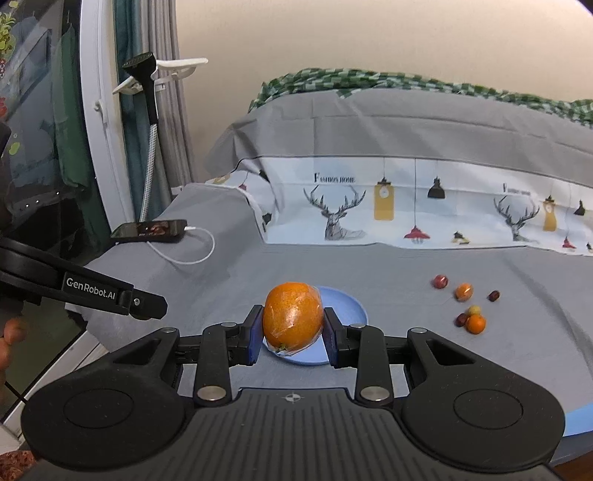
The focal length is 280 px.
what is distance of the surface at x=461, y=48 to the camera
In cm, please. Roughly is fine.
About 66 centimeters.
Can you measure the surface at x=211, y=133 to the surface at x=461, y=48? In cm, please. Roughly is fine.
About 108 centimeters.
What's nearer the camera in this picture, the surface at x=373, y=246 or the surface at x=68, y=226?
The surface at x=373, y=246.
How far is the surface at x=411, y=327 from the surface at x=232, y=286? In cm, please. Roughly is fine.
About 38 centimeters.
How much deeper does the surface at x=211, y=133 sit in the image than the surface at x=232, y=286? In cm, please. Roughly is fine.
About 51 centimeters.
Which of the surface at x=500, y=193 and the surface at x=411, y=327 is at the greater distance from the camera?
The surface at x=500, y=193.
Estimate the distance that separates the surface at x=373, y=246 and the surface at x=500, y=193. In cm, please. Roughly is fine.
About 46 centimeters.
